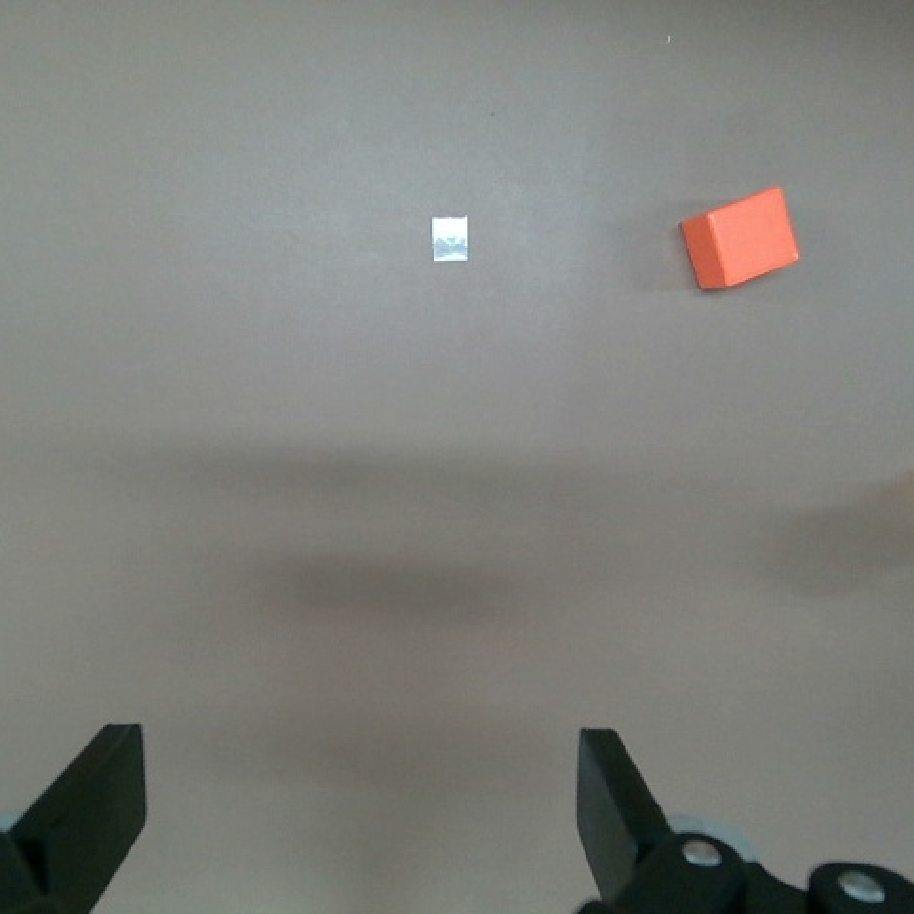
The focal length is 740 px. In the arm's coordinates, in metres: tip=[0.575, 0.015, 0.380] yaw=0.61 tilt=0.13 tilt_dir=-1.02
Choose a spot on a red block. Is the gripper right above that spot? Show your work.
Red block: at (743, 238)
Where the gripper would land: (399, 436)
Error right in the picture ~ 0.227 m
Error up in the picture ~ 0.134 m
Picture right, in the arm's axes = (cos(yaw), sin(yaw)) = (cos(0.61), sin(0.61)) = (0.820, 0.573)
Picture up, in the arm's axes = (-sin(yaw), cos(yaw)) = (-0.573, 0.820)
Move = error right * picture right + error up * picture up = 0.227 * (0.820, 0.573) + 0.134 * (-0.573, 0.820) = (0.109, 0.240) m
Target = tip + move = (0.575, 0.015) + (0.109, 0.240) = (0.684, 0.255) m
Length of the move = sqrt(0.109**2 + 0.240**2) = 0.264 m
Lined up (within 0.02 m)? 0.264 >= 0.02, so no
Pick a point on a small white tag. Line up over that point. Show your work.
Small white tag: at (448, 227)
Where the gripper would land: (399, 436)
Error right in the picture ~ 0.038 m
Error up in the picture ~ 0.148 m
Picture right, in the arm's axes = (cos(yaw), sin(yaw)) = (cos(0.61), sin(0.61)) = (0.820, 0.573)
Picture up, in the arm's axes = (-sin(yaw), cos(yaw)) = (-0.573, 0.820)
Move = error right * picture right + error up * picture up = 0.038 * (0.820, 0.573) + 0.148 * (-0.573, 0.820) = (-0.054, 0.143) m
Target = tip + move = (0.575, 0.015) + (-0.054, 0.143) = (0.521, 0.158) m
Length of the move = sqrt((-0.054)**2 + 0.143**2) = 0.153 m
Already lined up (within 0.02 m)? 0.153 >= 0.02, so no
